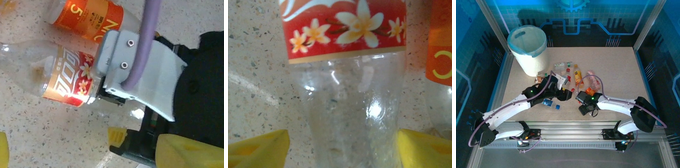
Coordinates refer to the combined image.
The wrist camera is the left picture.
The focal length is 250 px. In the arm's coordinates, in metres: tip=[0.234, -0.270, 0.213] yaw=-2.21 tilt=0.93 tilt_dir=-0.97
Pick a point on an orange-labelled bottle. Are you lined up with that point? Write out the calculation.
Orange-labelled bottle: pixel (87, 14)
Spot straight below the gripper: (7, 151)
Gap right in the picture ≈ 0.066 m
Gap up in the picture ≈ 0.150 m
Picture right, in the arm's axes = (cos(yaw), sin(yaw)) = (cos(-2.21), sin(-2.21)) = (-0.597, -0.803)
Picture up, in the arm's axes = (-sin(yaw), cos(yaw)) = (0.803, -0.597)
Move = gap right * picture right + gap up * picture up = 0.066 * (-0.597, -0.803) + 0.150 * (0.803, -0.597) = (0.081, -0.143) m
New position = tip + move = (0.234, -0.270) + (0.081, -0.143) = (0.315, -0.413) m
Distance to move = sqrt(0.081^2 + (-0.143)^2) = 0.164 m
Lined up (within 0.02 m)? 0.164 >= 0.02, so no
